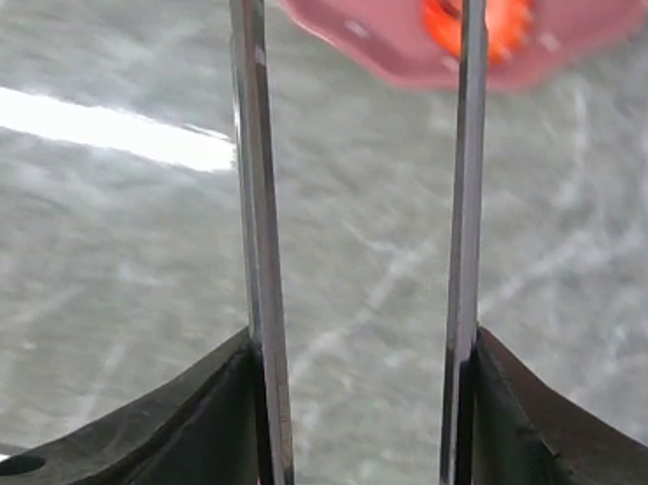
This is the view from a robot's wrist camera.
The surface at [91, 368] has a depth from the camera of 40 centimetres.
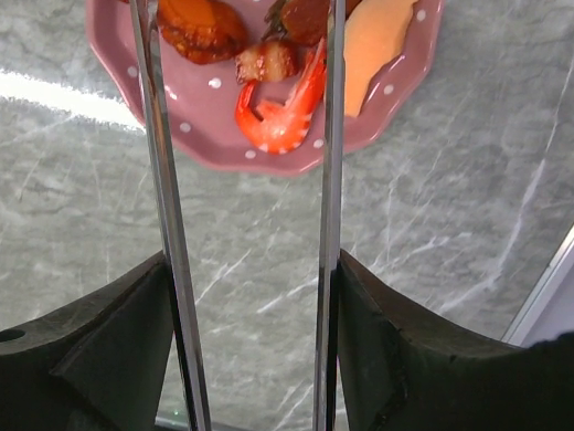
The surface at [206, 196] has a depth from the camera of 30 centimetres.
